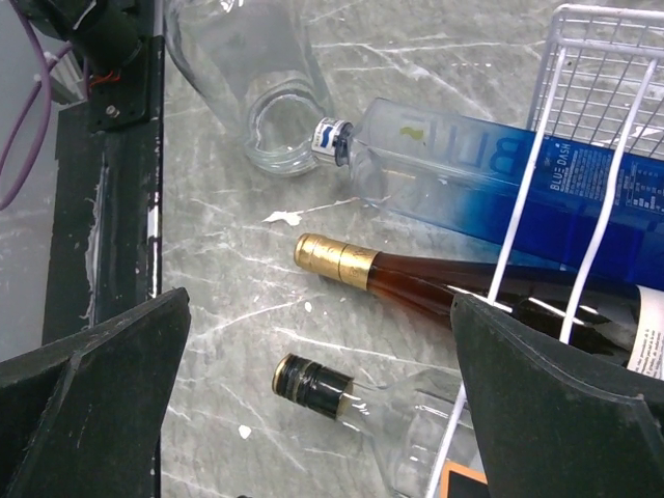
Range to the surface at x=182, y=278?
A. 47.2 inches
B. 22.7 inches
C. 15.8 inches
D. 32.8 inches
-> C.
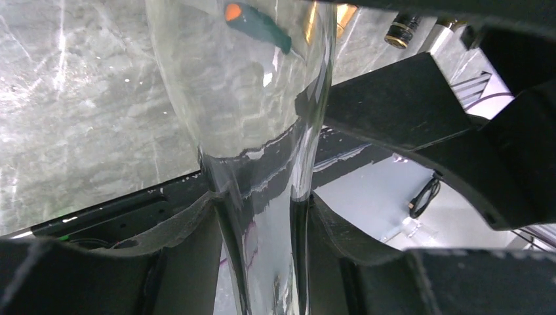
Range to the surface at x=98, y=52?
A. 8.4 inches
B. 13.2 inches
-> A.
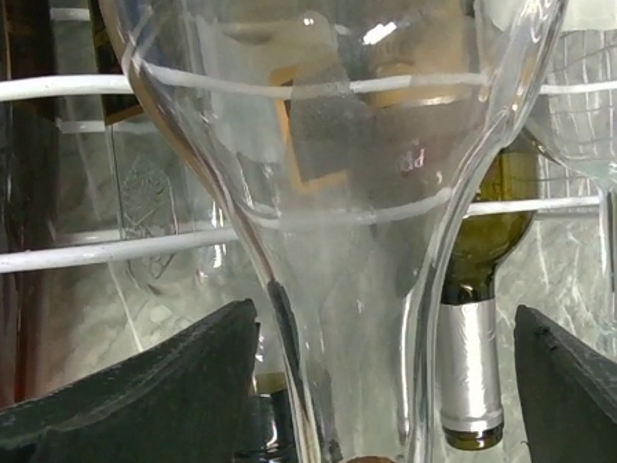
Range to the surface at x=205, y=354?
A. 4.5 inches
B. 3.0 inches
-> A.
